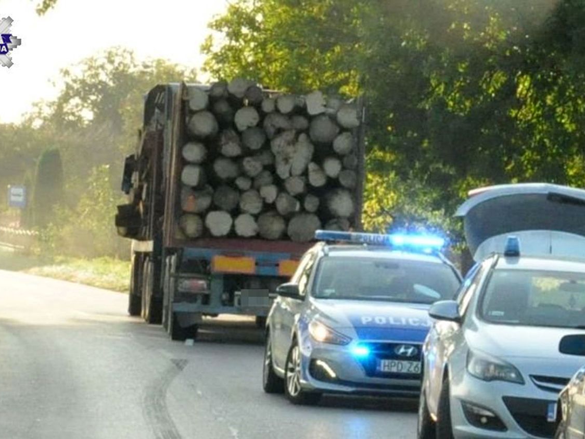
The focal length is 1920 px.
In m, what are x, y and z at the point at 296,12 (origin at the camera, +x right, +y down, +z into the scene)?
(0.10, -4.61, 42.81)

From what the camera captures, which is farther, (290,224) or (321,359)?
(290,224)

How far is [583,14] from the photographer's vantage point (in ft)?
103

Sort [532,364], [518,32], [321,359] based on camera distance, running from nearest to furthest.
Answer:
1. [532,364]
2. [321,359]
3. [518,32]

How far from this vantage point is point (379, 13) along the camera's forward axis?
34075mm

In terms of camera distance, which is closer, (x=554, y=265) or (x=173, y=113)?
(x=554, y=265)

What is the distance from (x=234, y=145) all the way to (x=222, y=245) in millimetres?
1498

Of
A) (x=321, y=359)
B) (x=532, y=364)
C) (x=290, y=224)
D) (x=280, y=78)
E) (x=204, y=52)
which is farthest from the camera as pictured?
(x=204, y=52)

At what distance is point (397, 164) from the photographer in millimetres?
37641

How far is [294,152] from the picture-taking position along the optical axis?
89.8 ft

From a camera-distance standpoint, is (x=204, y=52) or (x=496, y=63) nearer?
(x=496, y=63)

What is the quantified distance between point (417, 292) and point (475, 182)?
62.0ft

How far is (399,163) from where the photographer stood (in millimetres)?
37454

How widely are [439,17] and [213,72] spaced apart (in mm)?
26370

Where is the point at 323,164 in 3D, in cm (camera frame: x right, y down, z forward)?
(44, -78, 2750)

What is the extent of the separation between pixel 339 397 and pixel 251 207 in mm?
8481

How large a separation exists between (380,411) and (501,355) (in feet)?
17.1

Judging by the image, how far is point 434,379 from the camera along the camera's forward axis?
1345cm

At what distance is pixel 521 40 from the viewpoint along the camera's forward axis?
33.0m

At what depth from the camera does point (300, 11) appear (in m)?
42.7

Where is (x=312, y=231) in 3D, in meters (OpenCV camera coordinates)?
(0.27, 0.17, 26.91)

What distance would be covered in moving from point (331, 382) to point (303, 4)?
25881mm

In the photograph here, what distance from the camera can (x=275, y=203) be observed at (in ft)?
89.2
